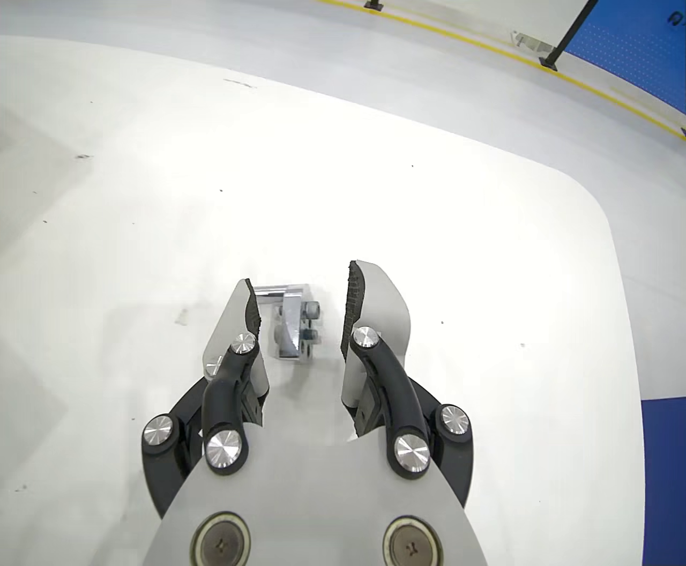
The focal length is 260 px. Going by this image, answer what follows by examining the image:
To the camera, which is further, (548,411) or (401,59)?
(401,59)

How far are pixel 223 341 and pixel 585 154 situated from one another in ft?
7.182

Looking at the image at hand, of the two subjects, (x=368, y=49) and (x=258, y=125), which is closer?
(x=258, y=125)

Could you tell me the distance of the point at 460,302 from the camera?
0.561 ft

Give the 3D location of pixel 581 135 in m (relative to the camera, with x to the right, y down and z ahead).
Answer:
(1.614, -0.894, 1.465)

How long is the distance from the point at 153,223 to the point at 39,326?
88 mm

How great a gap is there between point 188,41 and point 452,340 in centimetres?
215.6

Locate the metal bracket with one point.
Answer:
(293,329)

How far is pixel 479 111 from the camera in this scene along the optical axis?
4.691 feet

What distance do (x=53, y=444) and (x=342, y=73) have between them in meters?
1.833

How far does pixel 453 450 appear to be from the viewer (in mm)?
62

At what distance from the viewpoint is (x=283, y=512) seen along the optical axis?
4.9 centimetres

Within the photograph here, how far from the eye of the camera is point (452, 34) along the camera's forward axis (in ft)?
5.910

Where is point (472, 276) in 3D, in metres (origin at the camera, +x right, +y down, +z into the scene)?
(0.102, 0.000, 0.180)

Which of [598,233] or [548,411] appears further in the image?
[598,233]

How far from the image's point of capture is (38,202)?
0.175 metres

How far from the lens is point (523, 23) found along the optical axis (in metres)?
1.693

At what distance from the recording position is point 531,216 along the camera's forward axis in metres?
0.207
